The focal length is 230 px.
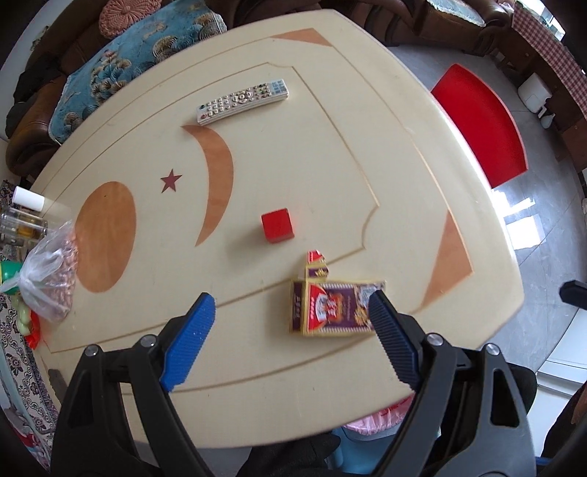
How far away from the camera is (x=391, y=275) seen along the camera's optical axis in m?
0.247

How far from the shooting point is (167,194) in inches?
11.15

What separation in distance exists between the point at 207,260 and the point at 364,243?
191 mm

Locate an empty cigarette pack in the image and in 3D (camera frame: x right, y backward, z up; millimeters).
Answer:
[332,306], at (40, -224, -73)

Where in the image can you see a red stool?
(481, 121)

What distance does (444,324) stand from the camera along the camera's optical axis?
23.1 cm

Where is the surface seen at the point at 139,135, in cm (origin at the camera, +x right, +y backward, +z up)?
(-28.2, -31.0, 18.2)

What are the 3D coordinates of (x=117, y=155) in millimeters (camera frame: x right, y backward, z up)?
(-332, -308, 152)

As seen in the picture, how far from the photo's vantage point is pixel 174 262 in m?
0.266

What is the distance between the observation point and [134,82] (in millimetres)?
349

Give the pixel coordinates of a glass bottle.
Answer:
[22,220]

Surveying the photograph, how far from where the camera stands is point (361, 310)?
222 millimetres

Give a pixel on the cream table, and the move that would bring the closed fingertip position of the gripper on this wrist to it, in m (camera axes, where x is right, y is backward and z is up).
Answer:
[330,165], offset (0.047, -0.144, 0.124)

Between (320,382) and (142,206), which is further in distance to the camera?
(142,206)

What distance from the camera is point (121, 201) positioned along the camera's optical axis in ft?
0.947

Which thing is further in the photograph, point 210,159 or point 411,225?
point 210,159

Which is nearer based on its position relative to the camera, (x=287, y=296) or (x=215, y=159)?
(x=287, y=296)

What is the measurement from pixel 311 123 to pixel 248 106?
96 millimetres

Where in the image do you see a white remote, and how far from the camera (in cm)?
(242,101), 28.2 cm

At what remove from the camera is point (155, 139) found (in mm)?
304

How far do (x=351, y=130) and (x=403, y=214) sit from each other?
0.134 m

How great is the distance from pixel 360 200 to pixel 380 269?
87mm

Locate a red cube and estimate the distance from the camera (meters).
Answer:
(278, 225), 0.234 meters
